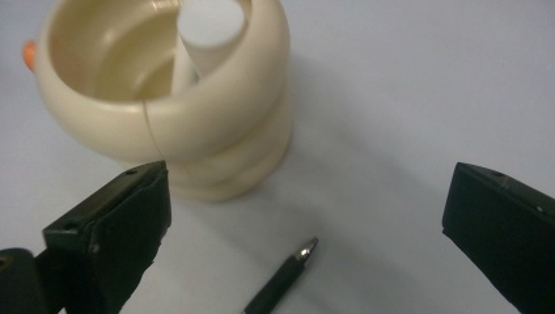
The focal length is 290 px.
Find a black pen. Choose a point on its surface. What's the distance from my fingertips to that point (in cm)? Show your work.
Where the fingertips would meet: pixel (299, 173), depth ≈ 11.2 cm
Black pen: pixel (282, 278), depth ≈ 15.6 cm
Forward = object depth - fingertip depth = 15.6 - 11.2 = 4.4 cm
Right of the fingertips ≈ -0.6 cm
Down from the fingertips ≈ 6.0 cm
Total distance = sqrt(forward^2 + right^2 + down^2) = sqrt(4.4^2 + (-0.6)^2 + 6.0^2) = 7.5 cm
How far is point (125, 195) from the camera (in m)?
0.067
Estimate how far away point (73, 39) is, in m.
0.120
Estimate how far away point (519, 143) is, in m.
0.182
